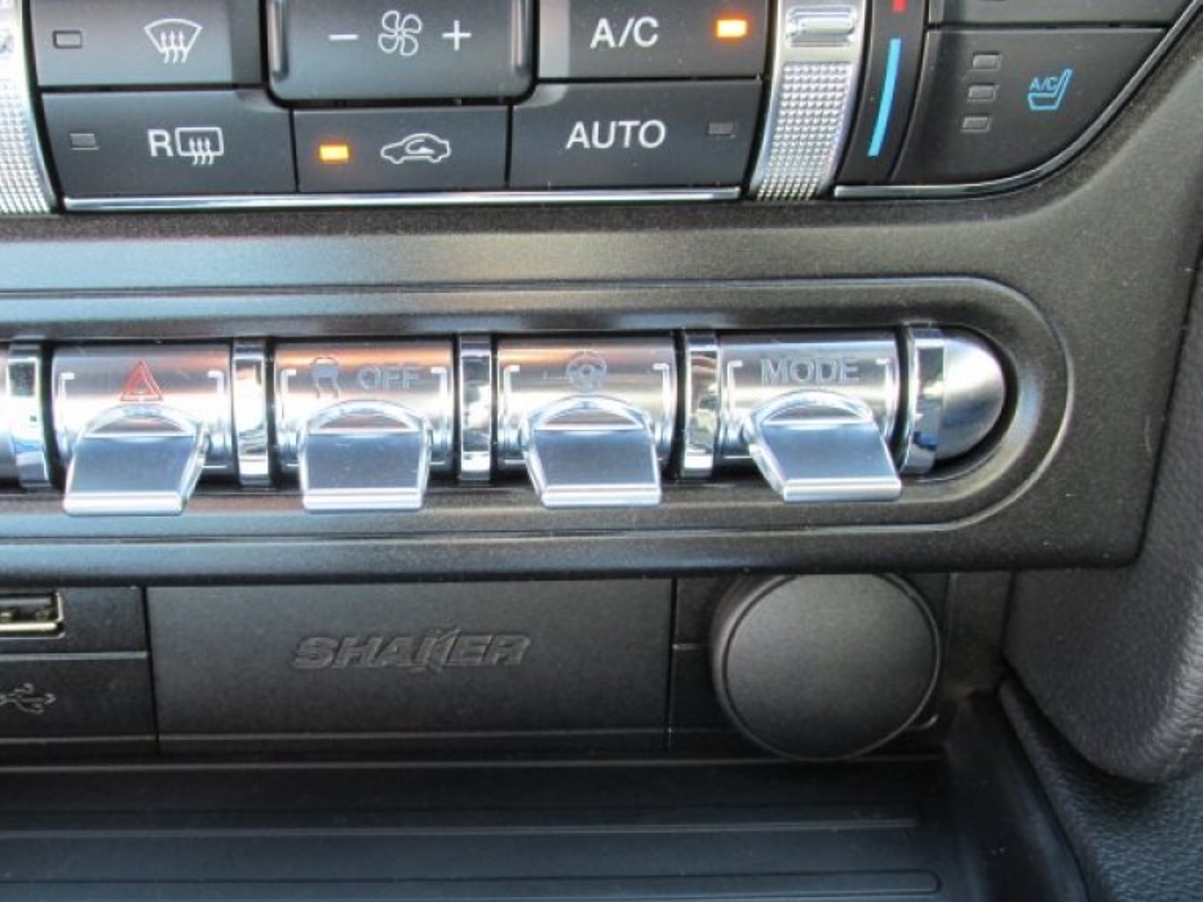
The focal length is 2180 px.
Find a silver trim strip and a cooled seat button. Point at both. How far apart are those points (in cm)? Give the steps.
Silver trim strip: pixel (414, 202), depth ≈ 31.6 cm
Cooled seat button: pixel (1011, 98), depth ≈ 31.0 cm
Gap across the image ≈ 8.6 cm
Depth gap = 31.6 - 31.0 = 0.6 cm
Straight-line distance = √(gap across the image² + depth gap²) = √(8.6² + 0.6²) = 8.6 cm
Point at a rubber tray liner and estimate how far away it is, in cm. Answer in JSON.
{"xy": [413, 893], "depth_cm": 36.5}
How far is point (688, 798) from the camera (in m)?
0.380
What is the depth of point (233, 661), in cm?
37.7
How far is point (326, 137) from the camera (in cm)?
30.8
